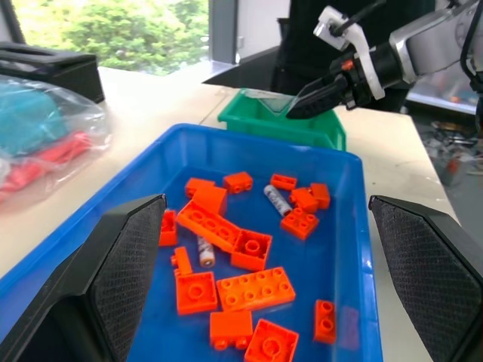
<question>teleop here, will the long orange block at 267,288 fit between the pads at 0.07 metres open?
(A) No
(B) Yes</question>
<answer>(B) Yes</answer>
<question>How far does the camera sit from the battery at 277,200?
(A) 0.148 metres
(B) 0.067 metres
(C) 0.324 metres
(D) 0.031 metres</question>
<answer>(C) 0.324 metres</answer>
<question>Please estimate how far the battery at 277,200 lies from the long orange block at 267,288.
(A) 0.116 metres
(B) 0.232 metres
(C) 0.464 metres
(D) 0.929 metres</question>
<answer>(A) 0.116 metres</answer>
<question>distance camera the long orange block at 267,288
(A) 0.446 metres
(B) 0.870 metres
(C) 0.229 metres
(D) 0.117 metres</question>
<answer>(C) 0.229 metres</answer>
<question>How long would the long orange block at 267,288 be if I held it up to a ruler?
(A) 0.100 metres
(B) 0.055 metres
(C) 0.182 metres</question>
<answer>(B) 0.055 metres</answer>
